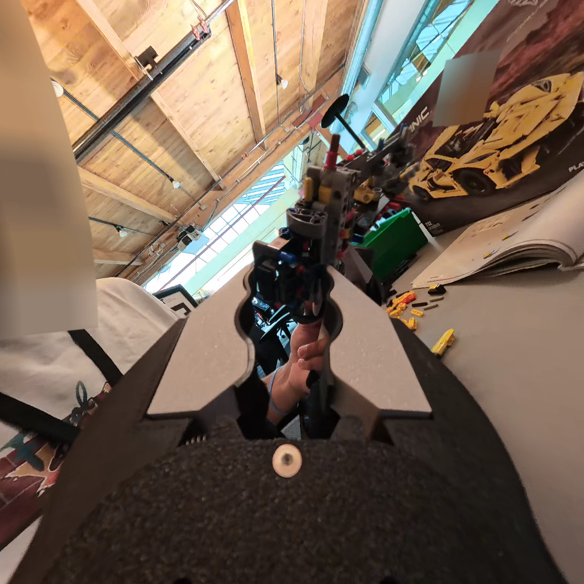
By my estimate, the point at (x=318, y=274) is 5.5 in from the camera.
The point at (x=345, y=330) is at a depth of 3.4 in.
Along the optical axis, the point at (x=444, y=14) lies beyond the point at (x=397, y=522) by 146.3 in.
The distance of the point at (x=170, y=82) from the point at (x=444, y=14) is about 168.3 in.
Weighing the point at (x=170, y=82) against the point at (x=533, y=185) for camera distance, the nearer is the point at (x=533, y=185).
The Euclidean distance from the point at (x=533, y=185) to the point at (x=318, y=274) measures 19.5 in.
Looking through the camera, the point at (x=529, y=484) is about 5.5 in away.
